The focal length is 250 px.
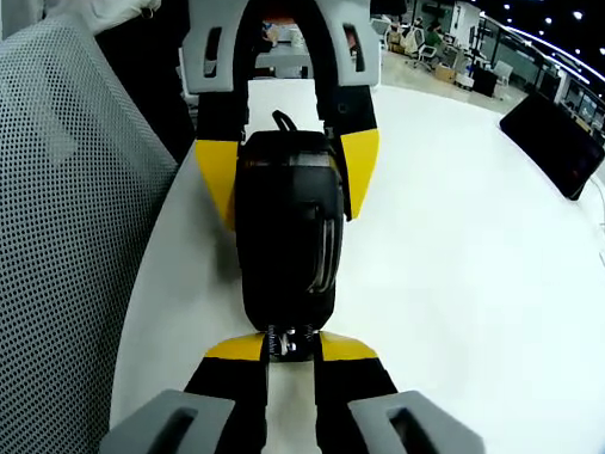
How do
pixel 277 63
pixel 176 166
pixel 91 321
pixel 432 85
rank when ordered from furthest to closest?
pixel 432 85 → pixel 277 63 → pixel 176 166 → pixel 91 321

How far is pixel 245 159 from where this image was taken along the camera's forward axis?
10.0cm

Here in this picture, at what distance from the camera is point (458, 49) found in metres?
3.164

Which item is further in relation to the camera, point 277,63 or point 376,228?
point 277,63

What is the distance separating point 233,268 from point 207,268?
0.018 metres

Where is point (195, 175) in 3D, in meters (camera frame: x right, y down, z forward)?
(-0.099, -0.048, 0.215)

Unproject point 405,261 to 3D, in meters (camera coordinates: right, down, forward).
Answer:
(0.072, 0.024, 0.167)

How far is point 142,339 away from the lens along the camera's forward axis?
0.385 ft

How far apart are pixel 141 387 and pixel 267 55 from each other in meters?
0.999

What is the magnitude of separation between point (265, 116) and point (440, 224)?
24.2 cm

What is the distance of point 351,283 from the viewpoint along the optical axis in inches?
6.09

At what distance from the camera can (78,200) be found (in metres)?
0.127

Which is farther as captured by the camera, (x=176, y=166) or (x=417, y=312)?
(x=176, y=166)

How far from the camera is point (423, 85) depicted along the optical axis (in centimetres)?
289.7

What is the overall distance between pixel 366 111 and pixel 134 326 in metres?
0.178

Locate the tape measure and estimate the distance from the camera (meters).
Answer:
(292, 233), 0.092 meters

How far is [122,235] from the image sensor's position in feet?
0.544

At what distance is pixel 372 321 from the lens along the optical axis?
138 millimetres
